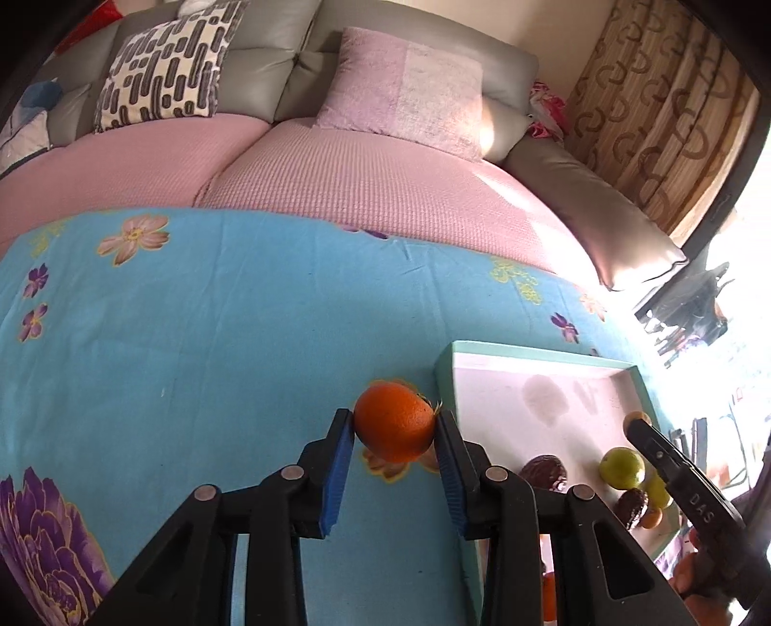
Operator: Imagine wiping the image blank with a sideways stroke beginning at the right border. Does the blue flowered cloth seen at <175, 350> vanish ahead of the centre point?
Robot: No
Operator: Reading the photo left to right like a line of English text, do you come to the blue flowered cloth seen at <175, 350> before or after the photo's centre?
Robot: Before
